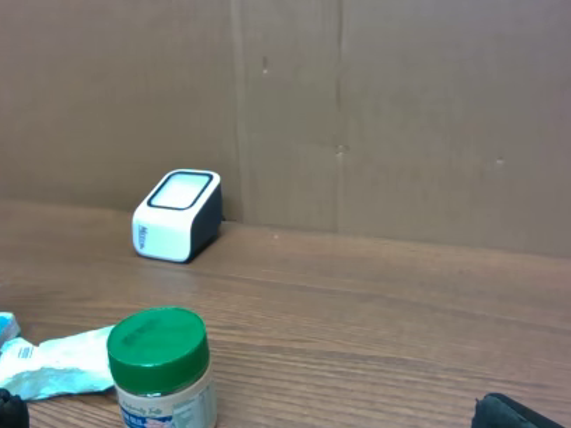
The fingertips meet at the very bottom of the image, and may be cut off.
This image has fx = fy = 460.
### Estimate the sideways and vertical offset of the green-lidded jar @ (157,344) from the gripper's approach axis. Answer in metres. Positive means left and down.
0.066, 0.106

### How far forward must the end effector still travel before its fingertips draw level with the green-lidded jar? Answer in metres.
0.168

